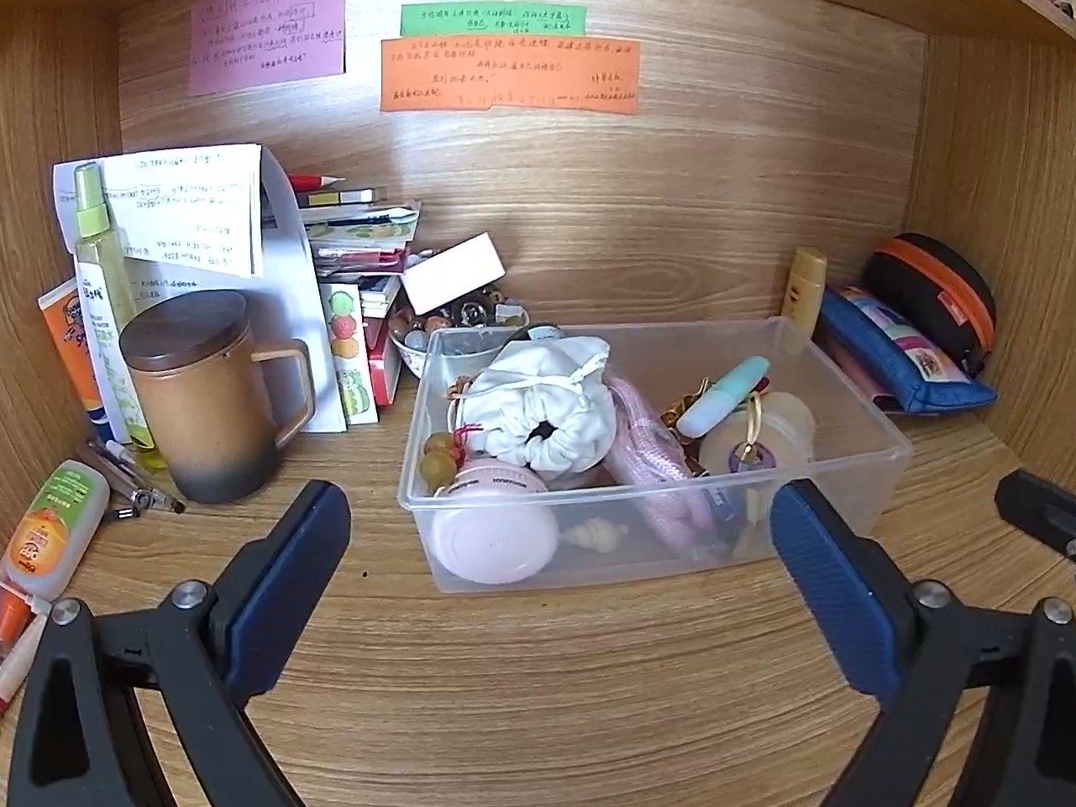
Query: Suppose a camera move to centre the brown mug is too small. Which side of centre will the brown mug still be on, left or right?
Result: Left.
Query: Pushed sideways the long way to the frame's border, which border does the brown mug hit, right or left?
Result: Right.
